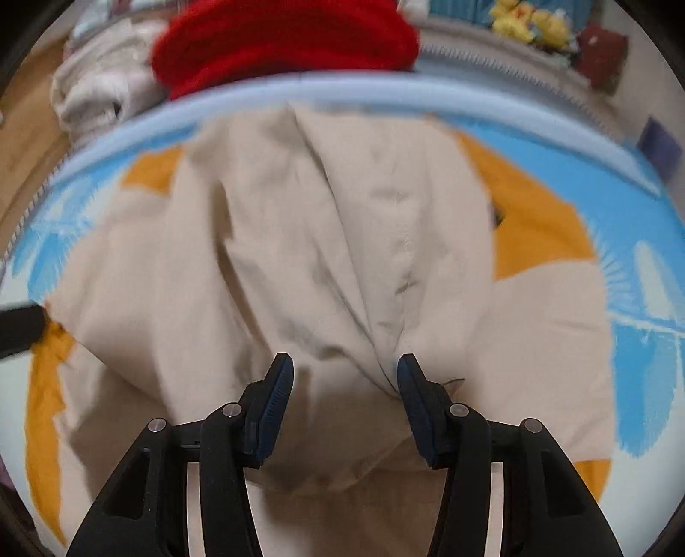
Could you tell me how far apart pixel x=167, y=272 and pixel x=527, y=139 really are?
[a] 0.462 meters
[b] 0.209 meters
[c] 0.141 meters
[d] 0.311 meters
[a] 0.462 meters
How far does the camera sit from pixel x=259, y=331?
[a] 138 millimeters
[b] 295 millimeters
[a] 138 millimeters
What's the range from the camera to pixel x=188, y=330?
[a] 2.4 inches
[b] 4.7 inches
[b] 4.7 inches
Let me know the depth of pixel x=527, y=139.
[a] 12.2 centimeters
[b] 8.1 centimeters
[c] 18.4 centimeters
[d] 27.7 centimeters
[d] 27.7 centimeters
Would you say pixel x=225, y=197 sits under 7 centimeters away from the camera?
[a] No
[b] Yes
[a] No
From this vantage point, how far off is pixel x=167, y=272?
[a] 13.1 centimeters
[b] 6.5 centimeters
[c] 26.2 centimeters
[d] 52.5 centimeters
[a] 13.1 centimeters
